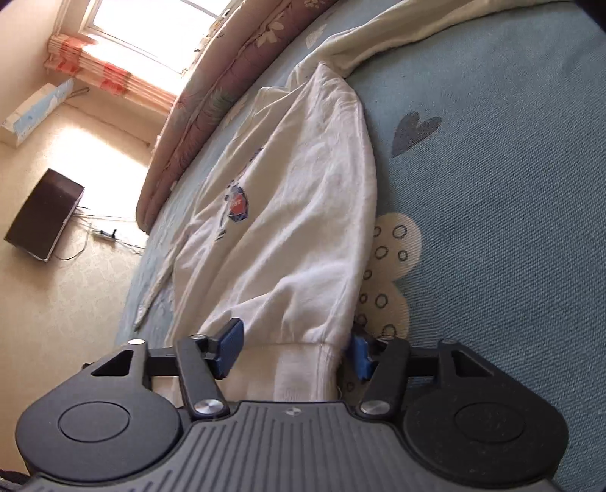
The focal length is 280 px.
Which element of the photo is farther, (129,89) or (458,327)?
(129,89)

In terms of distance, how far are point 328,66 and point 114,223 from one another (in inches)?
89.04

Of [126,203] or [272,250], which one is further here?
[126,203]

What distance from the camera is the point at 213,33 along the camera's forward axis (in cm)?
182.8

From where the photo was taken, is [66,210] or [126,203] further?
[126,203]

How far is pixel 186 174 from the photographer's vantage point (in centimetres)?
108.4

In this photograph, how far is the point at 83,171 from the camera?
1.889 m

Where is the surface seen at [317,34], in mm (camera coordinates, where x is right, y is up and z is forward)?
(55, 500, 477)

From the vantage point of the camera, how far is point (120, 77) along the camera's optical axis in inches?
75.79

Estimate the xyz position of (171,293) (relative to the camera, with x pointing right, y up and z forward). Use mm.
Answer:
(-237, -66, 510)

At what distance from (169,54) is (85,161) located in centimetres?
131.3

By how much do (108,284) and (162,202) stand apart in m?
0.929

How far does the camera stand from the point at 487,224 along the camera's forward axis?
106 millimetres

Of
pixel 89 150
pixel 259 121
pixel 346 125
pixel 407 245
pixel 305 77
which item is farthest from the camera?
pixel 89 150

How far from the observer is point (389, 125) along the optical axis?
0.184 m

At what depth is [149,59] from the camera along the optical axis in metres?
2.005

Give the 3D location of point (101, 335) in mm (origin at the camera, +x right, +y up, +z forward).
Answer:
(-1351, -533, 1610)

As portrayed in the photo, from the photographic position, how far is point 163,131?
3.562 ft

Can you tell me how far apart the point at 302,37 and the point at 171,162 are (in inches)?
33.91

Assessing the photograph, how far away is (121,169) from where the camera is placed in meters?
2.181

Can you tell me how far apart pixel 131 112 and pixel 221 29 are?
2322 mm

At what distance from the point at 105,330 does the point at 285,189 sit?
201.7cm

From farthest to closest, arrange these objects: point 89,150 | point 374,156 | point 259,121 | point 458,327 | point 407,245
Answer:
point 89,150
point 259,121
point 374,156
point 407,245
point 458,327
